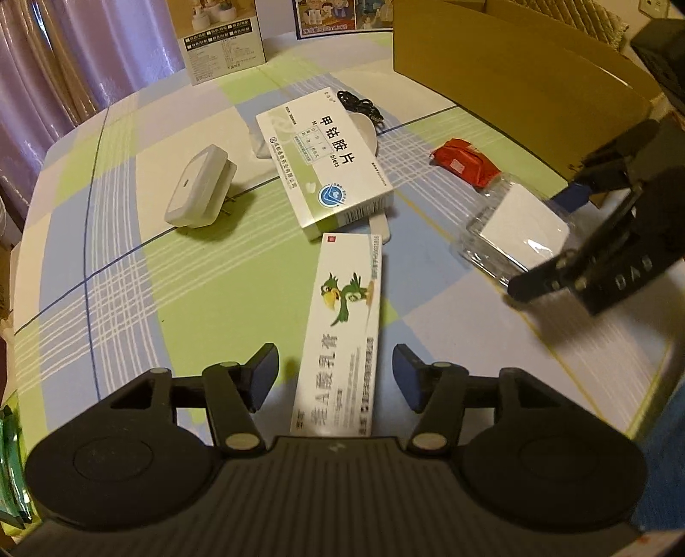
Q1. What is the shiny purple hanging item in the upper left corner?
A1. A curtain

Q2. How far from the camera would you say the white medicine box at <325, 167> is? (in centimetres)
A2. 22.5 centimeters

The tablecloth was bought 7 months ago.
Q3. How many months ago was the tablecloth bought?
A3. 7 months

Q4. how far away is the checked tablecloth at <180, 274> from the camera in this shot
(in centimetres)
A4. 22.8 centimeters

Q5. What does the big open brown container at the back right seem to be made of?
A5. Cardboard

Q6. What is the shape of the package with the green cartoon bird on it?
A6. A long, narrow rectangular box

